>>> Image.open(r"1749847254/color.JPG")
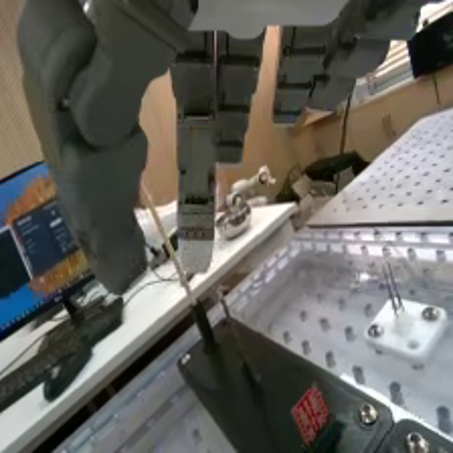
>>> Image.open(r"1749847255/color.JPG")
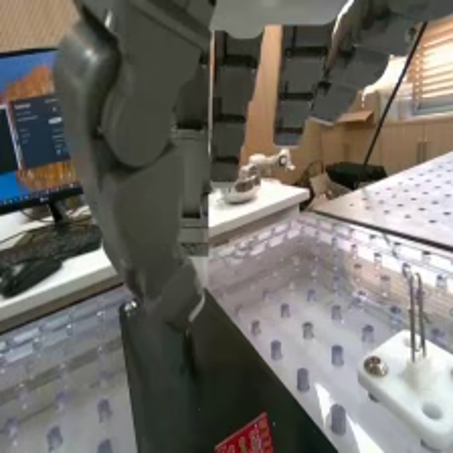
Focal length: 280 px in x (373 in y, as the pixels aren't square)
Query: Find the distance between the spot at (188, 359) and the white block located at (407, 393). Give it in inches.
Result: 4.1
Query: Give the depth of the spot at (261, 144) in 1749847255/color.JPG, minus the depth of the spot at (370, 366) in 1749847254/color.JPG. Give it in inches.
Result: 111.1
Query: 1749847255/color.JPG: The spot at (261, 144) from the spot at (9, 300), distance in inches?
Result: 107.5
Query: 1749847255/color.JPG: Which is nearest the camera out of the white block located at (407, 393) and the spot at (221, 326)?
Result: white block located at (407, 393)
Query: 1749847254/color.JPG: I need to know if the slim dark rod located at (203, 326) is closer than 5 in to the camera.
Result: no
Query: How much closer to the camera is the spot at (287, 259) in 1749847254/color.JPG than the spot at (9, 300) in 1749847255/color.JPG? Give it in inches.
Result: 4.6
